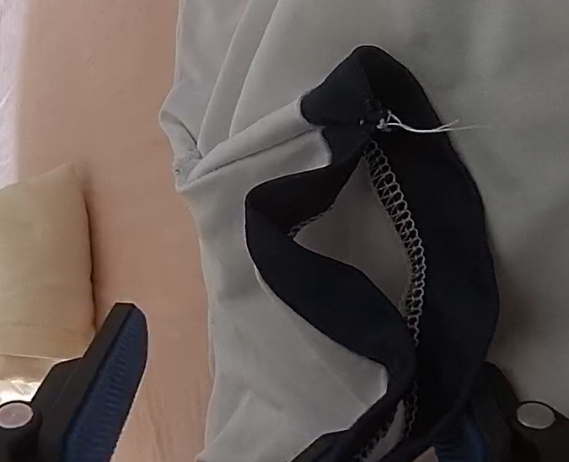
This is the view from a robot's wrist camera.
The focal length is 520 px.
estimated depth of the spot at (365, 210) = 4.5 in
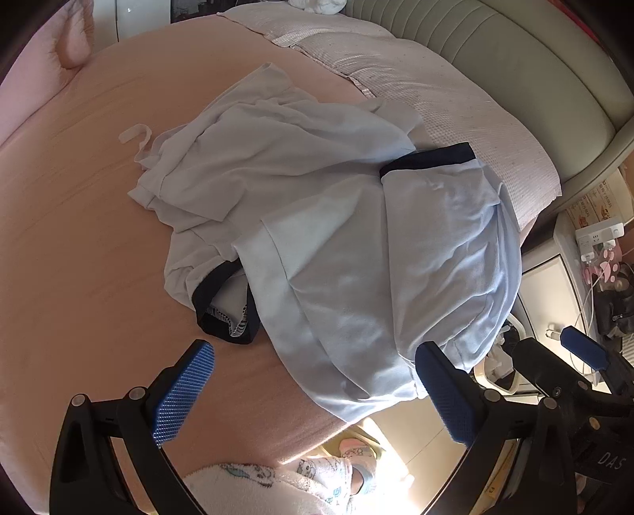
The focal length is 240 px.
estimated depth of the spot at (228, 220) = 7.5 in
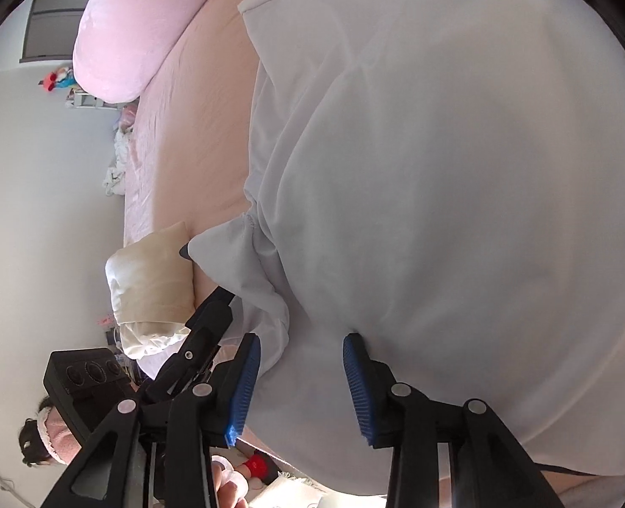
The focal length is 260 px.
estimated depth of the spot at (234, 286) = 5.7 in
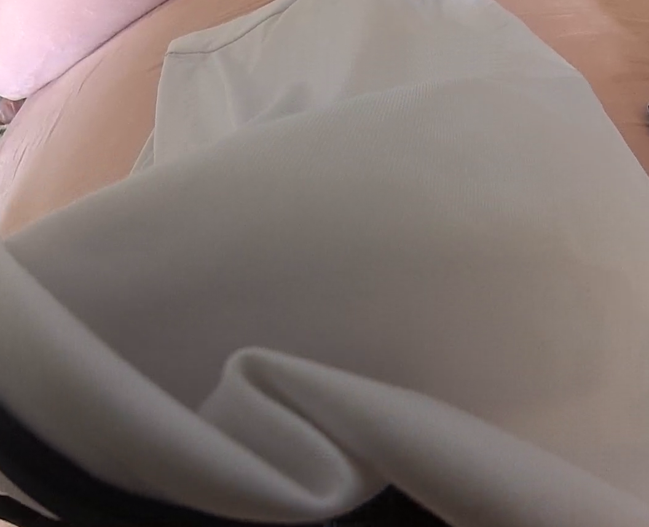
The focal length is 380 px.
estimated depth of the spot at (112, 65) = 19.9 in
